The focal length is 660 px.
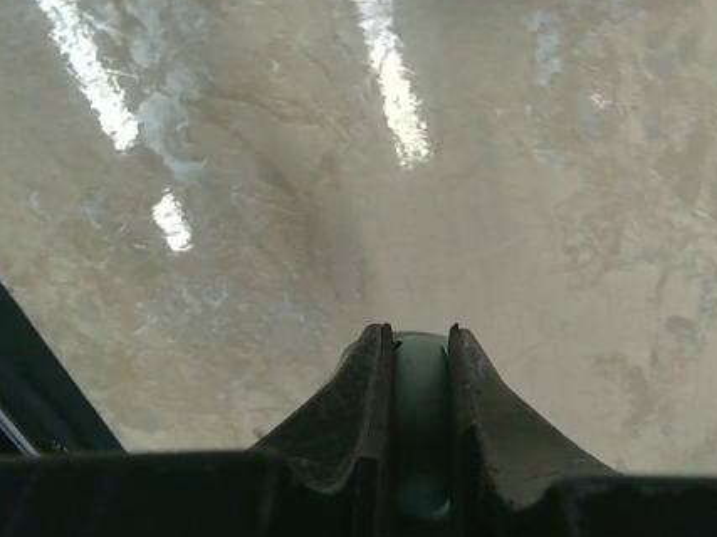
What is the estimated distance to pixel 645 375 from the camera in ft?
1.13

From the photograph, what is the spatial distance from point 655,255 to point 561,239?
54mm

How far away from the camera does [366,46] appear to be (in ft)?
0.79

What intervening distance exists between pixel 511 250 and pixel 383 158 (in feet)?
0.25

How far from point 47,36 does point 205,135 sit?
5.8 centimetres

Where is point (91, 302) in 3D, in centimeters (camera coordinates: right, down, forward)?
(-10.4, 1.3, 27.1)

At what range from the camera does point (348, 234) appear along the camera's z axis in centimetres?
27.6

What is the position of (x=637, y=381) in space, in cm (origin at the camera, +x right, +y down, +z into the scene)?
(15.2, 6.2, 34.7)

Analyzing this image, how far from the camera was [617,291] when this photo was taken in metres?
0.32

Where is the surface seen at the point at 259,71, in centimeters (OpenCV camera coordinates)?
(-3.5, -7.1, 24.0)

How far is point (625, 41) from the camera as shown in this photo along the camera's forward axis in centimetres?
25.7

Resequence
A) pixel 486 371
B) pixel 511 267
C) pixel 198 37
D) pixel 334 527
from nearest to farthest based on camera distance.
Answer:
1. pixel 334 527
2. pixel 486 371
3. pixel 198 37
4. pixel 511 267

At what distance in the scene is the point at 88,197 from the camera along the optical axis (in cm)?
25.1

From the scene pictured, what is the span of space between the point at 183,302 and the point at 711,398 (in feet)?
0.97

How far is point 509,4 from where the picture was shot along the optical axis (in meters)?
0.24

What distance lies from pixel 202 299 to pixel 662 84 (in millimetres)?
214

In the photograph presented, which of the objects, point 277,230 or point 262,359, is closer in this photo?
point 277,230

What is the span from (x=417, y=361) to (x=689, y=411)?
0.31 meters

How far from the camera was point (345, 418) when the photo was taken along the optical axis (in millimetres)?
90

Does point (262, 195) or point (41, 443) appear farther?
point (41, 443)

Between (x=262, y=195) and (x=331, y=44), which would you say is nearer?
(x=331, y=44)

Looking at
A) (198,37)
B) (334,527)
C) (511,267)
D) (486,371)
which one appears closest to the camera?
(334,527)

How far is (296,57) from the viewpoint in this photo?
0.787ft
